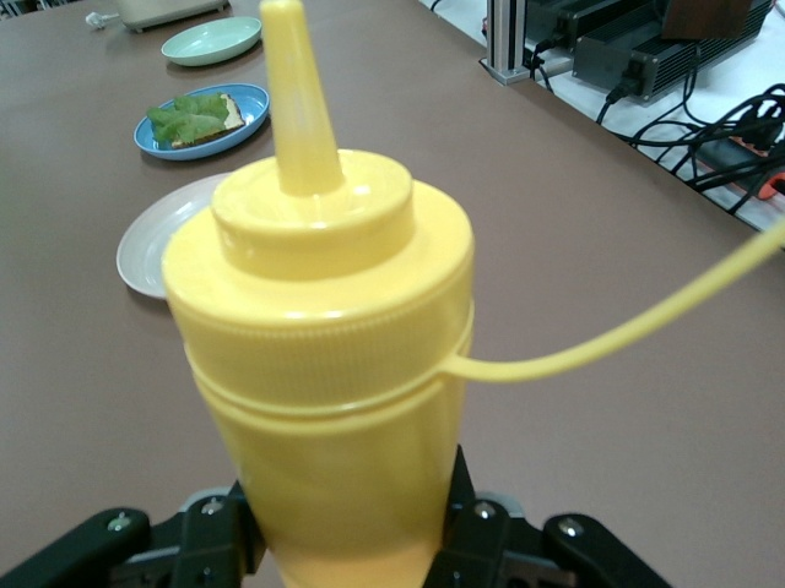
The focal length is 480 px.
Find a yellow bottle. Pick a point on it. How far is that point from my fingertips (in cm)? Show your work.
Where the fingertips would meet: pixel (364, 468), depth: about 16.4 cm
Yellow bottle: pixel (320, 281), depth: about 7.3 cm
Forward = object depth - fingertip depth = 7.3 - 16.4 = -9.1 cm
Right of the fingertips: about -0.1 cm
Down from the fingertips: about -6.2 cm
Total distance = sqrt(forward^2 + right^2 + down^2) = sqrt((-9.1)^2 + (-0.1)^2 + (-6.2)^2) = 11.0 cm
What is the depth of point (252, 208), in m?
0.076
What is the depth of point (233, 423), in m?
0.083
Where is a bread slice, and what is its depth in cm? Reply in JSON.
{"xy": [233, 123], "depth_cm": 66.5}
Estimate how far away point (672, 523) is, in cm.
27.0
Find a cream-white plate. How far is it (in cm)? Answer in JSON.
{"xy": [145, 239], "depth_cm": 51.5}
